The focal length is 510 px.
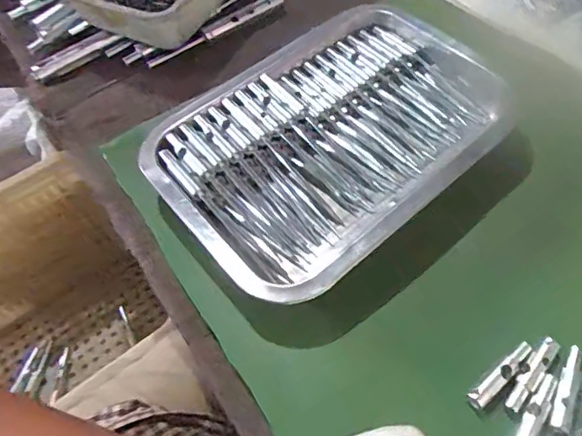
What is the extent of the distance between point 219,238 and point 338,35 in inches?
8.67

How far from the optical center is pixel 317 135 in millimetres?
410

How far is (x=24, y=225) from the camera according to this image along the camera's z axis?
891mm

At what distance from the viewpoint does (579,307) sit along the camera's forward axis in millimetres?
441

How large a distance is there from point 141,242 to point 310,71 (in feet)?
0.631

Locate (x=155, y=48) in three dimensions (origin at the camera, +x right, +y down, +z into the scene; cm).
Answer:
(-12.4, -15.8, 48.6)

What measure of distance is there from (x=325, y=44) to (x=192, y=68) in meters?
0.126

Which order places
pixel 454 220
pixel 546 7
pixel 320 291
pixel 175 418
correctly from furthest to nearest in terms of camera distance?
pixel 546 7 > pixel 175 418 > pixel 454 220 > pixel 320 291

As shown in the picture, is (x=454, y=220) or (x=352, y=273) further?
(x=454, y=220)

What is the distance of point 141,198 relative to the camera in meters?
0.407

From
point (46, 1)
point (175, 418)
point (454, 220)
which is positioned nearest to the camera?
point (454, 220)

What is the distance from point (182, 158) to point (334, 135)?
0.120 meters

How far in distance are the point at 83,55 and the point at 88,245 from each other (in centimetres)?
58.3

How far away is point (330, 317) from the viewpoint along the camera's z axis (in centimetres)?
31.7

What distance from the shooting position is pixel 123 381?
473mm

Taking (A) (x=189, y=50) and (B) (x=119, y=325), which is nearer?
(A) (x=189, y=50)

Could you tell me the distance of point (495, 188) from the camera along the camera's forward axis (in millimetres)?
361

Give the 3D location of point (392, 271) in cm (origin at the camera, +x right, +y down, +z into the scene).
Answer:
(6.7, 3.4, 33.1)

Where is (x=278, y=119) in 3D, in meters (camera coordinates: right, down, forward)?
(-0.008, -0.075, 0.390)

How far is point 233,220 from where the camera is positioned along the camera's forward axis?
0.372 m

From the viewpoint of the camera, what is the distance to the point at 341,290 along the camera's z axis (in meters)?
0.313

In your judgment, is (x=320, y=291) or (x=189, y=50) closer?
(x=320, y=291)

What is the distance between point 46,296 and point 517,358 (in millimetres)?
938
